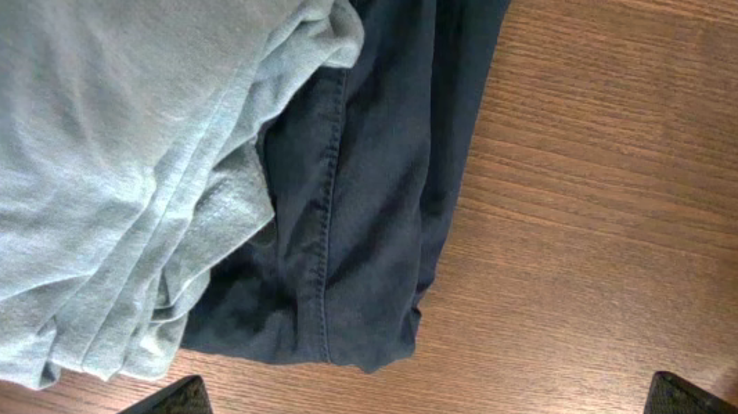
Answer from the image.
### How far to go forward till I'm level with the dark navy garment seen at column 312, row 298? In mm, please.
That'd be 83 mm.

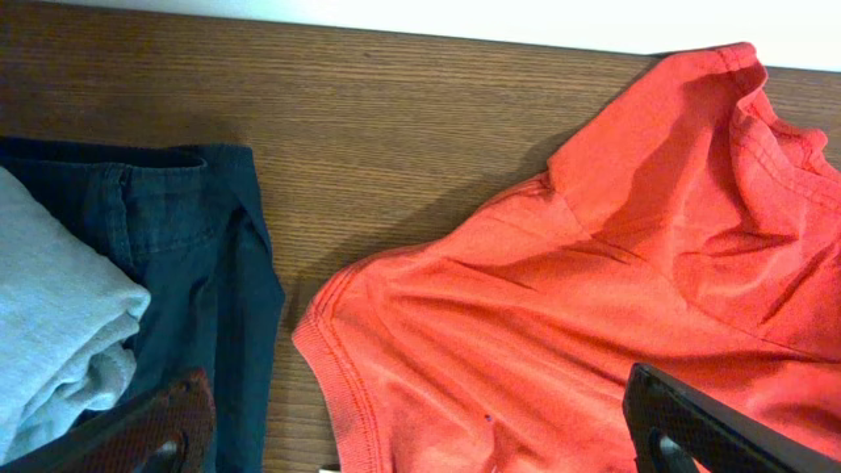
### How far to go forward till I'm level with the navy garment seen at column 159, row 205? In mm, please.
That'd be 103 mm.

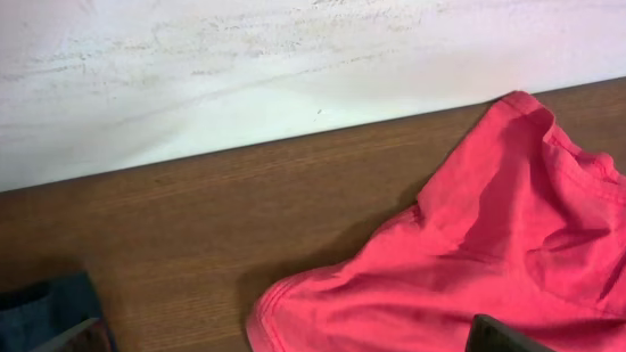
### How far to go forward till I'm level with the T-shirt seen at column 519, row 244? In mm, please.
That'd be 172 mm.

